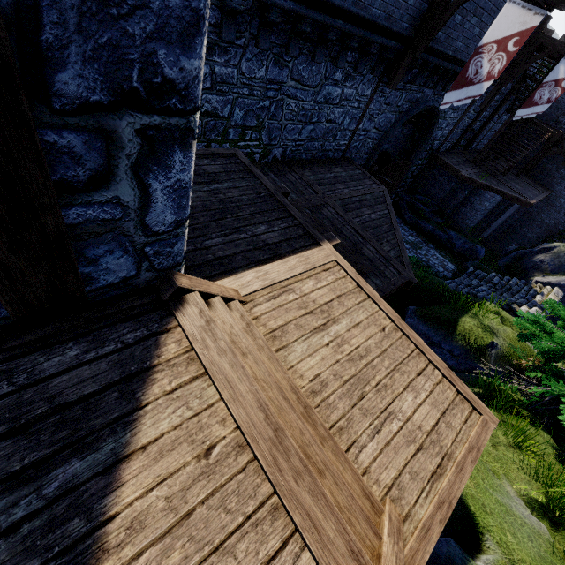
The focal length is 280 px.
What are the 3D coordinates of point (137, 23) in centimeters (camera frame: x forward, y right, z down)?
(117, -60, -107)

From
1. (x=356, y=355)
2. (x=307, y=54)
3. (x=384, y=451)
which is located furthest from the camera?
(x=307, y=54)

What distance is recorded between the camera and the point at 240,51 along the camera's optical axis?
6.85 meters

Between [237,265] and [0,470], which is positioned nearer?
[0,470]

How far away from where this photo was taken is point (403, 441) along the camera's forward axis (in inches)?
113

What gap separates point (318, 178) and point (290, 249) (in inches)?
286

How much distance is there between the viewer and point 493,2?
10281 mm

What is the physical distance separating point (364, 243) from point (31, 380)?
831 cm

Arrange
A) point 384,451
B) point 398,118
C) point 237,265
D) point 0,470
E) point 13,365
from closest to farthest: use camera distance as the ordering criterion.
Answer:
point 0,470 → point 13,365 → point 384,451 → point 237,265 → point 398,118

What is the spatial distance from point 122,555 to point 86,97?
7.26 feet

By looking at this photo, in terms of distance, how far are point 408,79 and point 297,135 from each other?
5.64 metres

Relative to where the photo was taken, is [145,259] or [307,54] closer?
[145,259]

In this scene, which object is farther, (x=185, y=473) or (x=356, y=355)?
(x=356, y=355)

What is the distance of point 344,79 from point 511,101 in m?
18.5

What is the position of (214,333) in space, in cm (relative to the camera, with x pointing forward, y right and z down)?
(233, -57, 42)

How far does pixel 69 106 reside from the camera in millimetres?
1236

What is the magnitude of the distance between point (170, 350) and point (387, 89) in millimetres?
13046

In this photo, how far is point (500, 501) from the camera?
12.7 feet

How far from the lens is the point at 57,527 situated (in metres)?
1.42

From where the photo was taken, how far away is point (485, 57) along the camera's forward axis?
8367mm

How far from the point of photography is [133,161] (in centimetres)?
158

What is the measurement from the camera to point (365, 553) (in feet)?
5.66

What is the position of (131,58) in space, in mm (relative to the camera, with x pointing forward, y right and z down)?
(1244, -663, -986)
